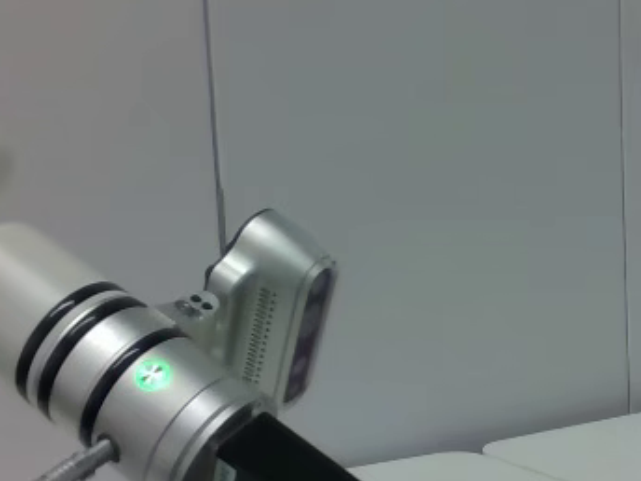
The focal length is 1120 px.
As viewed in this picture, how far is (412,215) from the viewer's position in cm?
100.9

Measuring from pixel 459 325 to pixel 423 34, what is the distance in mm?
266

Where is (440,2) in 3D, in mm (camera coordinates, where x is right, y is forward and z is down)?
(116, 1094, -229)

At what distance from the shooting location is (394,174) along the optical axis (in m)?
1.00

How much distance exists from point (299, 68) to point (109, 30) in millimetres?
163

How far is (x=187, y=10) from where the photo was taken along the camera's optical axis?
40.44 inches

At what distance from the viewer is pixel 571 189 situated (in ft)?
3.54

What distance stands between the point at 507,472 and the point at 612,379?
0.25 meters

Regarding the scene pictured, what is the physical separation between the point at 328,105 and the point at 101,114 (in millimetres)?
199

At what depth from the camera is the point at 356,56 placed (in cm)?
98.8

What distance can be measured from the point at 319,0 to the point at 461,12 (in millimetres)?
133

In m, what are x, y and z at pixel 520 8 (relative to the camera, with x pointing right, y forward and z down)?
(0.182, 1.025, -0.211)

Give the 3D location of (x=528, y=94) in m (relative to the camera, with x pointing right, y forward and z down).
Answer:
(0.194, 1.051, -0.137)

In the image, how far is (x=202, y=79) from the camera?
1.03 m

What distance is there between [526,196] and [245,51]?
29.2cm

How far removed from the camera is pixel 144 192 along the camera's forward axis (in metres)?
0.98

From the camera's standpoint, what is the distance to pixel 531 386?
108.9 centimetres

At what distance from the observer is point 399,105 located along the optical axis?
99.8cm
